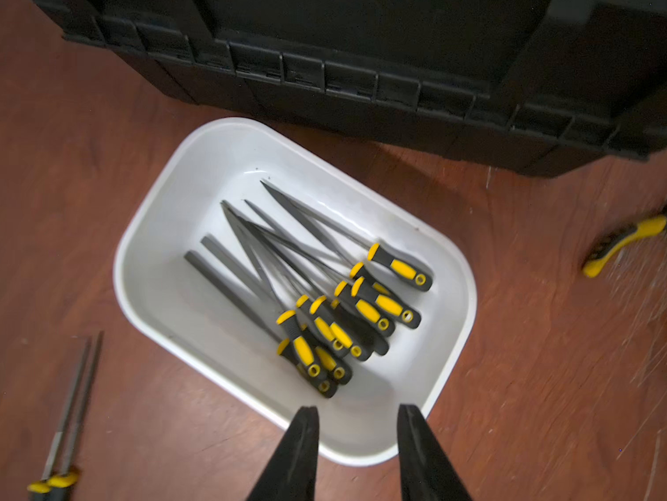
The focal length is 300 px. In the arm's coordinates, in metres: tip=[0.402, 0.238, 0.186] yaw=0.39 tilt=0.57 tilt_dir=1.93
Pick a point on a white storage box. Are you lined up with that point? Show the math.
White storage box: at (234, 152)
Going straight down, the gripper lands at: (362, 344)
Offset right in the image ≈ -0.110 m
Offset up in the image ≈ 0.149 m
Image right, in the arm's axes = (cos(yaw), sin(yaw)) = (cos(0.39), sin(0.39)) = (0.925, 0.380)
Image up, in the arm's axes = (-sin(yaw), cos(yaw)) = (-0.380, 0.925)
Move = offset right × image right + offset up × image up = -0.110 × (0.925, 0.380) + 0.149 × (-0.380, 0.925) = (-0.158, 0.096) m
Goal = tip + move = (0.402, 0.238) + (-0.158, 0.096) = (0.244, 0.334) m
Distance to move = √((-0.158)² + 0.096²) = 0.185 m
Lined up (within 0.02 m)? 0.185 ≥ 0.02, so no
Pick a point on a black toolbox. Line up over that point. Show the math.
Black toolbox: at (534, 84)
Going straight down, the gripper lands at: (362, 344)
Offset right in the image ≈ 0.082 m
Offset up in the image ≈ 0.134 m
Image right, in the arm's axes = (cos(yaw), sin(yaw)) = (cos(0.39), sin(0.39)) = (0.925, 0.380)
Image up, in the arm's axes = (-sin(yaw), cos(yaw)) = (-0.380, 0.925)
Move = offset right × image right + offset up × image up = 0.082 × (0.925, 0.380) + 0.134 × (-0.380, 0.925) = (0.025, 0.155) m
Goal = tip + move = (0.402, 0.238) + (0.025, 0.155) = (0.427, 0.393) m
Distance to move = √(0.025² + 0.155²) = 0.157 m
Already lined up (within 0.02 m)? 0.157 ≥ 0.02, so no
